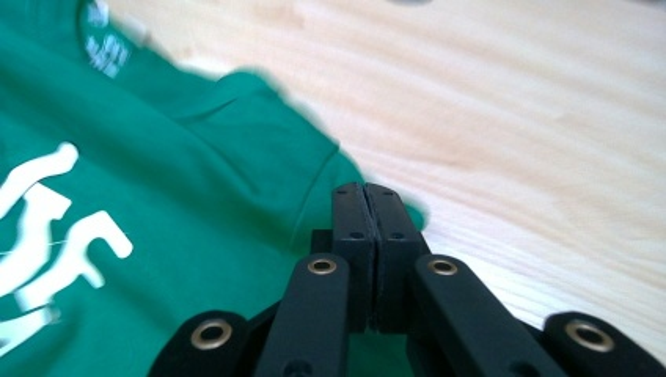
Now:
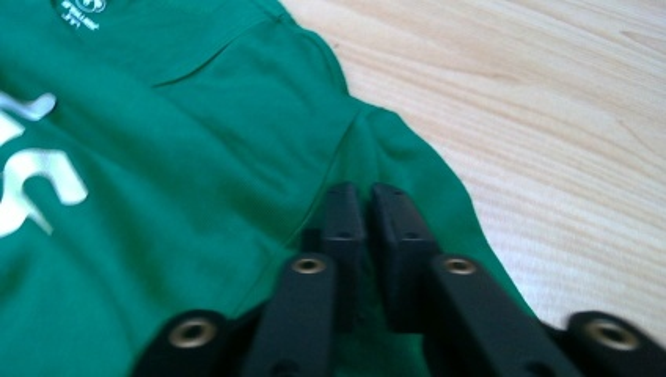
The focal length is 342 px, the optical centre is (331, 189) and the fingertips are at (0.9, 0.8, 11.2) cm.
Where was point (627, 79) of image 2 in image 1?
[562, 163]
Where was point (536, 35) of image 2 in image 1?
[486, 124]
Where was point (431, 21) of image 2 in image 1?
[396, 114]
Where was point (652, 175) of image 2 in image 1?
[584, 252]
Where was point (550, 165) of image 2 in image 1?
[498, 246]
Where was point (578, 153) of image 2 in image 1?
[522, 234]
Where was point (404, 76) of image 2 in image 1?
[373, 166]
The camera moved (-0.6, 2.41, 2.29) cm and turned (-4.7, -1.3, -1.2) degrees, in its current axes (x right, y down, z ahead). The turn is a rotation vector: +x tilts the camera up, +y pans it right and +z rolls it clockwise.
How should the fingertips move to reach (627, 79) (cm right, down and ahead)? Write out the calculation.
In image 1: (562, 163)
Lens distortion: small
With the camera's turn undone = (562, 163) rotated by (4.7, 1.3, 1.2) degrees = (576, 139)
Shift in y = 139 - 79 = 60 px
Pixels from centre = 139 - 189 = -50 px
Depth = (focal length × move down - pixels from centre × move ahead) / shift = (342 × 2.41 - (-50) × 2.29) / 60 = (824.22 - (-114.5)) / 60 = 938.72 / 60 = 15.6 cm
Right of the camera = (x - centre x) × depth / focal length = (627 - 331) × 15.6 / 342 = 13.5 cm
Down from the camera = (y - centre y) × depth / focal length = (79 - 189) × 15.6 / 342 = -5.0 cm
From the fingertips = (right, down, depth) - fingertips = (13.5, -5.0, 15.6) - (0.9, 0.8, 11.2) = (12.6, -5.8, 4.4) cm
Between the fingers? no
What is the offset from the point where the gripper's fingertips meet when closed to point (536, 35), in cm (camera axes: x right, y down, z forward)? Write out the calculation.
In image 1: (486, 124)
Lens distortion: small
With the camera's turn undone = (486, 124) rotated by (4.7, 1.3, 1.2) degrees = (500, 97)
Shift in y = 97 - 35 = 62 px
Pixels from centre = 97 - 189 = -92 px
Depth = (focal length × move down - pixels from centre × move ahead) / shift = (342 × 2.41 - (-92) × 2.29) / 62 = (824.22 - (-210.68)) / 62 = 1034.9 / 62 = 16.7 cm
Right of the camera ≈ 10.1 cm
Down from the camera ≈ -7.7 cm
From the fingertips = (right, down, depth) - fingertips = (10.1, -7.7, 16.7) - (0.9, 0.8, 11.2) = (9.2, -8.5, 5.5) cm
Between the fingers? no
